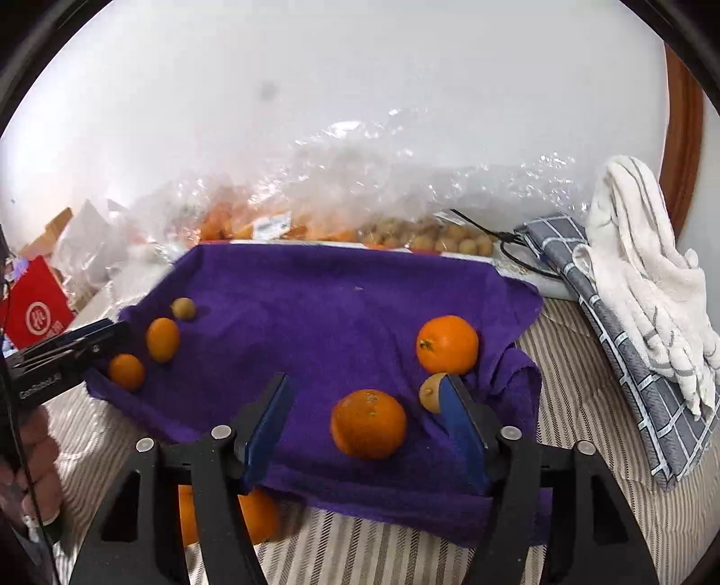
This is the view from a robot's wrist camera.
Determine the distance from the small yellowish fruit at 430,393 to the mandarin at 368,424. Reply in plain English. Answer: The straight-line distance between the small yellowish fruit at 430,393 and the mandarin at 368,424 is 4.4 cm.
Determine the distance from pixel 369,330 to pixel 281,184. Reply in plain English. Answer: The straight-line distance between pixel 369,330 and pixel 281,184 is 24.5 cm.
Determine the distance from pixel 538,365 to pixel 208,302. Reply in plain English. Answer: The straight-line distance between pixel 538,365 and pixel 208,302 is 31.4 cm.
